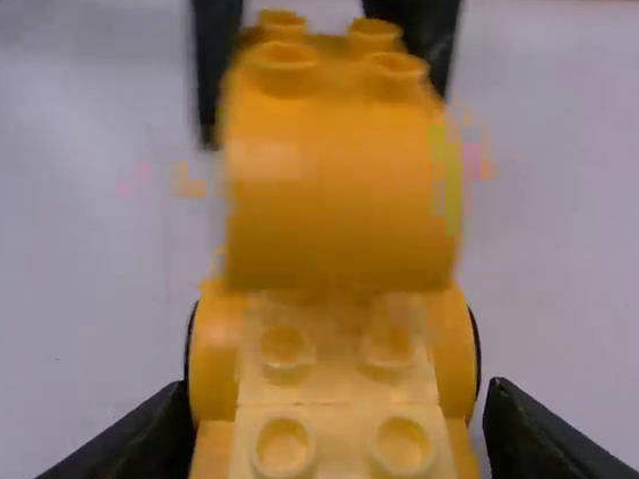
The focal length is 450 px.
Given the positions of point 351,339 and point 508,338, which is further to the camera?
point 508,338

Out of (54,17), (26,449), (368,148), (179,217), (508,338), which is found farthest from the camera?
(54,17)

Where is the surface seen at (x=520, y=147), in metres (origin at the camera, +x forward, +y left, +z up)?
(0.196, -0.089, 0.041)

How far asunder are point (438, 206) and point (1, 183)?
17.8cm

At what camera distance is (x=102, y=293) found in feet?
0.442

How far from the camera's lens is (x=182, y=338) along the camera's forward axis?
0.403 feet

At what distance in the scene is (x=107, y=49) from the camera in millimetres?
270

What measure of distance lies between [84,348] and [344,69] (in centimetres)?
10.0

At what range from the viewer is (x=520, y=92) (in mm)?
236

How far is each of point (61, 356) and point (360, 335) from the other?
3.43 inches

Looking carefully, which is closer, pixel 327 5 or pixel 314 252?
pixel 314 252

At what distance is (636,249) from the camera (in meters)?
0.149

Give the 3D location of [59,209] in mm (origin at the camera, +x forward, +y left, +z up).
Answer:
(163, 93, 11)

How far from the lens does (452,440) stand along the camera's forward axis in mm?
74

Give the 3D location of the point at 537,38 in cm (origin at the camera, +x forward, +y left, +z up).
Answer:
(29.6, -14.7, 13.6)

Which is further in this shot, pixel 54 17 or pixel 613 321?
pixel 54 17

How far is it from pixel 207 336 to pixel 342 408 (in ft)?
0.099

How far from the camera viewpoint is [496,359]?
0.118 meters

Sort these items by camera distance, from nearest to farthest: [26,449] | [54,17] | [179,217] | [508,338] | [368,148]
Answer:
[368,148], [26,449], [508,338], [179,217], [54,17]

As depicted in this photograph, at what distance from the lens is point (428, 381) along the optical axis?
0.234 ft

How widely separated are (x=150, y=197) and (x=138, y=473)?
115 mm

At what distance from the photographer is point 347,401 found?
0.226 ft

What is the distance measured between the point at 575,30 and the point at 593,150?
168 mm
